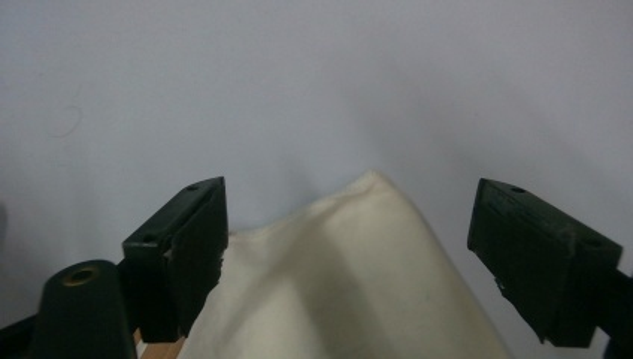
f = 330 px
> What's the depth of the cream cloth seen at 351,286 in this frame? Roughly is fine.
0.13 metres from the camera.
> depth check: the point at 432,305 beyond the point at 79,138? Answer yes or no.
no
> depth of the point at 435,277
Roughly is fine.
0.12 metres, roughly.
> Find the distance between the point at 206,253 and the camera. Roughly is fine.
Approximately 0.08 metres.
> Please report how much more distance separates the camera from the point at 97,83 than from the point at 415,169. Roughly is fine.
By about 0.05 metres.
> Give the depth of the point at 494,63 relative to the camera. Roughly is fine.
Close to 0.16 metres.
> Find the real distance, not the image one, between the point at 97,83 and the cream cloth seen at 351,286. Roughly is fine.
roughly 0.19 metres
